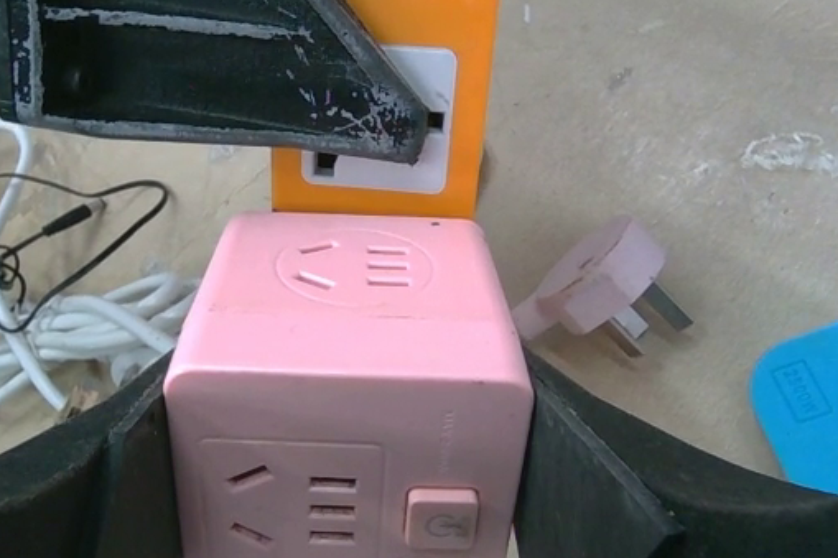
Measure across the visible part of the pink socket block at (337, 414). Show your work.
Actual size ≈ 5.4 cm
Endpoints: (168, 414), (529, 414)
Size in pixels = 529 - 168 = 361 px
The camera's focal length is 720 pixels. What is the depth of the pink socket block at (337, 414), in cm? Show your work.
Distance = focal length · actual size / size in pixels = 720 · 5.4 / 361 = 10.8 cm
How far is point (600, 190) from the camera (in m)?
0.246
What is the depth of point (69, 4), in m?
0.138
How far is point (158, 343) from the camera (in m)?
0.264
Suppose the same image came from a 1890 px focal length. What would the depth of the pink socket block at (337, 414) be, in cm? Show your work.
Distance = focal length · actual size / size in pixels = 1890 · 5.4 / 361 = 28.3 cm
